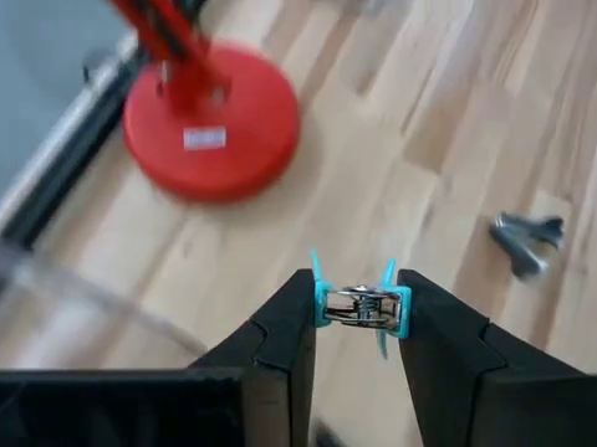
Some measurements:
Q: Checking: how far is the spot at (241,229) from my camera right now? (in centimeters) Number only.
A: 33.8
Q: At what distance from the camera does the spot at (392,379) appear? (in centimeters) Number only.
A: 30.7
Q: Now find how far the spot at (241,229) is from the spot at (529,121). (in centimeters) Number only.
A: 29.4
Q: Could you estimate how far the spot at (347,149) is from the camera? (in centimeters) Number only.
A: 36.3
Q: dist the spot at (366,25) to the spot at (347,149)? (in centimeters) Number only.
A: 14.3
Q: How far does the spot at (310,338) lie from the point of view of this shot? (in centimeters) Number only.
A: 8.4
